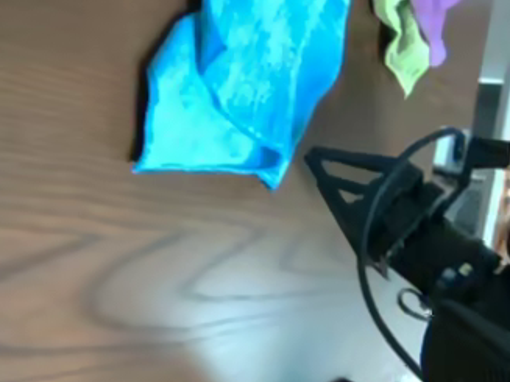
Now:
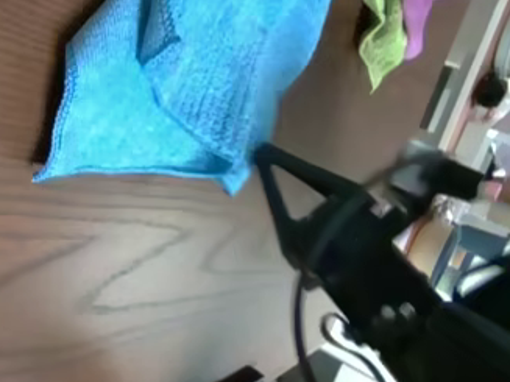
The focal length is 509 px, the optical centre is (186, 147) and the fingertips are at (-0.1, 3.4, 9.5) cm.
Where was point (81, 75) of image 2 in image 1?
[160, 83]
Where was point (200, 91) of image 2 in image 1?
[249, 98]
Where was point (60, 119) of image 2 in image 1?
[148, 118]
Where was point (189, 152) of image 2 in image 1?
[245, 153]
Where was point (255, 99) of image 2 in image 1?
[293, 103]
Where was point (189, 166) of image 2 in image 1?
[247, 164]
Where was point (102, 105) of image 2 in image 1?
[177, 110]
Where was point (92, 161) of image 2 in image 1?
[174, 159]
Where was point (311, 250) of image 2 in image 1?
[364, 221]
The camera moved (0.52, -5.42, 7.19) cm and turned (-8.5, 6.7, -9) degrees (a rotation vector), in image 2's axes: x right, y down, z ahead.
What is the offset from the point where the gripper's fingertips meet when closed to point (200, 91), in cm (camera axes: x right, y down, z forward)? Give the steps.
In image 1: (249, 98)
Lens distortion: small
Corrected for the turn = (249, 98) rotated by (8.5, -6.7, 9) degrees = (203, 27)
Disparity in y = 27 - 91 = -64 px
Pixels from centre = 27 - 147 = -120 px
Depth = (focal length * move down - pixels from centre * move ahead) / disparity = (509 * (-5.42) - (-120) * 7.19) / (-64) = (-2758.78 - (-862.8)) / (-64) = -1895.98 / (-64) = 29.6 cm
Right of the camera = (x - centre x) * depth / focal length = (200 - 186) * 29.6 / 509 = 0.8 cm
Down from the camera = (y - centre y) * depth / focal length = (91 - 147) * 29.6 / 509 = -3.3 cm
Offset = (right, down, depth) - fingertips = (0.8, -3.3, 29.6) - (-0.1, 3.4, 9.5) = (0.9, -6.7, 20.1) cm
Between the fingers? no
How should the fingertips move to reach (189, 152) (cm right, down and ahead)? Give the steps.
In image 1: (245, 153)
Lens distortion: small
Corrected for the turn = (245, 153) rotated by (8.5, -6.7, 9) degrees = (190, 82)
Disparity in y = 82 - 152 = -70 px
Pixels from centre = 82 - 147 = -65 px
Depth = (focal length * move down - pixels from centre * move ahead) / disparity = (509 * (-5.42) - (-65) * 7.19) / (-70) = (-2758.78 - (-467.35)) / (-70) = -2291.43 / (-70) = 32.7 cm
Right of the camera = (x - centre x) * depth / focal length = (189 - 186) * 32.7 / 509 = 0.2 cm
Down from the camera = (y - centre y) * depth / focal length = (152 - 147) * 32.7 / 509 = 0.3 cm
Offset = (right, down, depth) - fingertips = (0.2, 0.3, 32.7) - (-0.1, 3.4, 9.5) = (0.3, -3.1, 23.2) cm
Between the fingers? no
